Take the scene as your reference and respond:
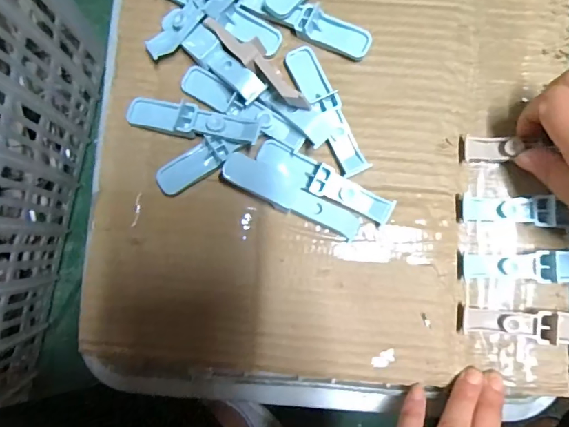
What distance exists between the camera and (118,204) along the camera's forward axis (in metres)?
0.30

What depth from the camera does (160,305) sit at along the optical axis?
1.013 ft

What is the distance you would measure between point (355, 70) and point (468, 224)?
0.447 ft

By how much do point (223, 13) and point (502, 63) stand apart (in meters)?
0.20

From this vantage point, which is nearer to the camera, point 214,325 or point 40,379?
point 214,325

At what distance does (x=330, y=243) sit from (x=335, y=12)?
17.1cm

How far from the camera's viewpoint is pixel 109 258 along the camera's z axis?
30.1 centimetres

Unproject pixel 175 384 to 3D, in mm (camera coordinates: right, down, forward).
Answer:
(-79, 124, 312)

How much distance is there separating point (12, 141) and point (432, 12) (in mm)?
406

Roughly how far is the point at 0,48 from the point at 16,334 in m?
0.32

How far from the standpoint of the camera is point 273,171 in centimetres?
29.8

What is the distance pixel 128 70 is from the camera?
32.1cm

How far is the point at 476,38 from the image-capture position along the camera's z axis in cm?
31.6

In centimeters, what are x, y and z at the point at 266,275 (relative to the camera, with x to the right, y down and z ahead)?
(-1.2, 4.4, 30.1)

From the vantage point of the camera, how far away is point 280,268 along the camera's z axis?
301 mm

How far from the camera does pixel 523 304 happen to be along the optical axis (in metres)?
0.30

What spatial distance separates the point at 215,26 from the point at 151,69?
0.06 meters

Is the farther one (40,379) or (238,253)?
(40,379)

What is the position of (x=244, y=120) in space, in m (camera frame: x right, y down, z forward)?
(-0.028, -0.064, 0.298)

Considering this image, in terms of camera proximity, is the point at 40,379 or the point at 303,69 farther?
the point at 40,379

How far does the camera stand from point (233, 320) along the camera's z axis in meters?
0.30
